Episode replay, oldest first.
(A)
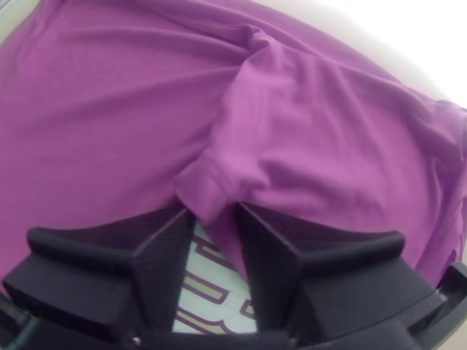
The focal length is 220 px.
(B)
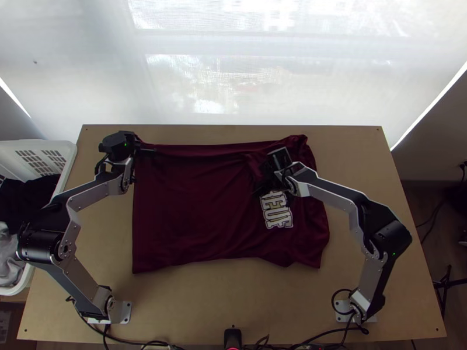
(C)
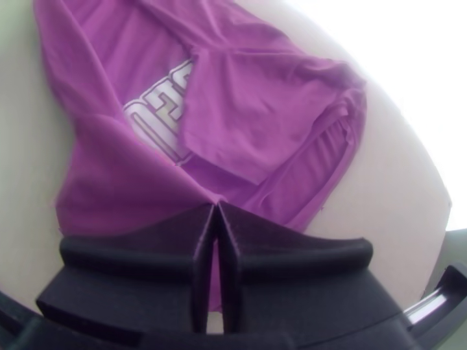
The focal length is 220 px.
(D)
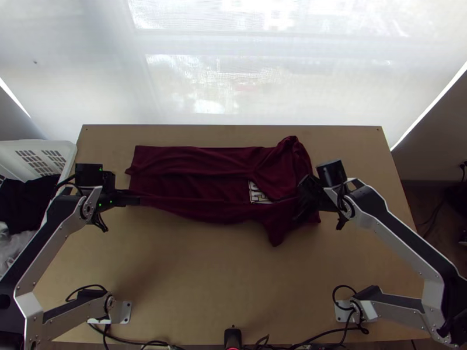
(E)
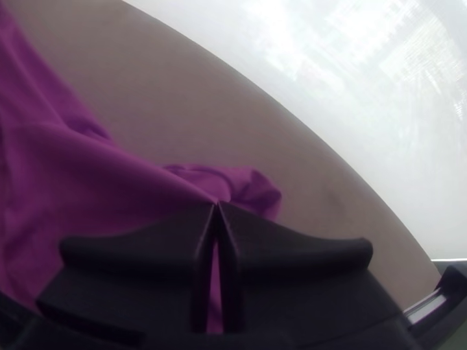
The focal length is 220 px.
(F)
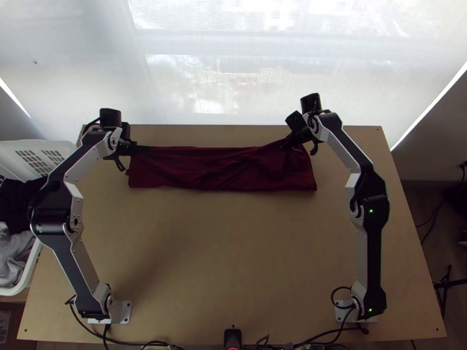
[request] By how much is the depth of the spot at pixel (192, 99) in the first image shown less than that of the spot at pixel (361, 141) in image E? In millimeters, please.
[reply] 72
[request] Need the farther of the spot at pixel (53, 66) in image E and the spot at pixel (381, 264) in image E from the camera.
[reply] spot at pixel (381, 264) in image E
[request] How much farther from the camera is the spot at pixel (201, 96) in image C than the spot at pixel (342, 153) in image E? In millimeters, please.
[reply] 33
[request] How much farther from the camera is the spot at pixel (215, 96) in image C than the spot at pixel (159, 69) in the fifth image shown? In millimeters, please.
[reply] 63
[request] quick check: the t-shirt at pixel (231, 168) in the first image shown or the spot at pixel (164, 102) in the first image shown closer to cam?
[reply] t-shirt at pixel (231, 168) in the first image shown
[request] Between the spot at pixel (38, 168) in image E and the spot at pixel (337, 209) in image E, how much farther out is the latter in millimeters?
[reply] 65
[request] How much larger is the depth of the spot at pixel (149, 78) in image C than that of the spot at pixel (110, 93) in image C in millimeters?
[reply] 60
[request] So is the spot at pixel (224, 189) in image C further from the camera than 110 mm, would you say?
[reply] yes
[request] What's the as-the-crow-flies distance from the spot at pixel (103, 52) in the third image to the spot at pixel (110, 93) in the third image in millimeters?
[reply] 112
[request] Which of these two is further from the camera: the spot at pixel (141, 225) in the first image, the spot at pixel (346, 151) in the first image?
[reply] spot at pixel (346, 151) in the first image
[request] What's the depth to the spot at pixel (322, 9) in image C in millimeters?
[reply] 343
